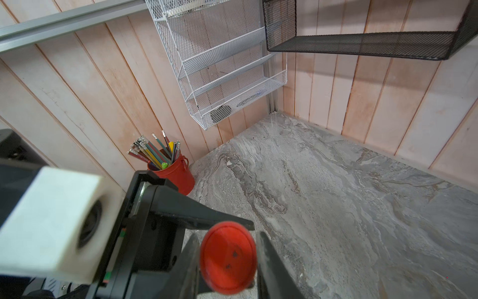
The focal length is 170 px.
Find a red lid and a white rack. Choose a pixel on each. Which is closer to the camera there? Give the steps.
Red lid: at (228, 262), depth ≈ 8.4 cm
White rack: at (211, 32), depth ≈ 52.0 cm
Depths: 8.4 < 52.0
Answer: red lid
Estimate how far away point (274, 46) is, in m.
0.46
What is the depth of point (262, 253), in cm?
7.6
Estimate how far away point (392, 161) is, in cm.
40.9
